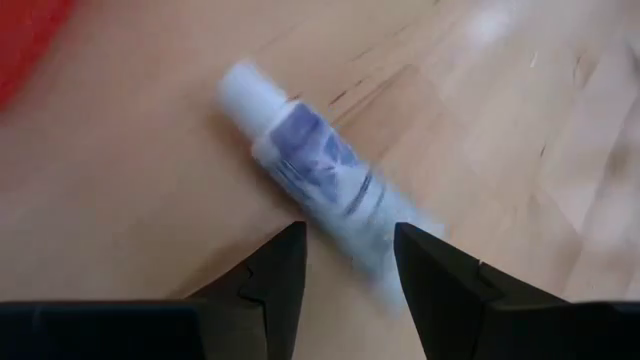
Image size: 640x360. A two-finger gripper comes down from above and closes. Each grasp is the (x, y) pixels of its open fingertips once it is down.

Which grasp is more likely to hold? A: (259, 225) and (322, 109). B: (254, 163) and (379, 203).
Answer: A

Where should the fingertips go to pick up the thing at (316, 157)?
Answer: [[285, 245], [352, 133]]

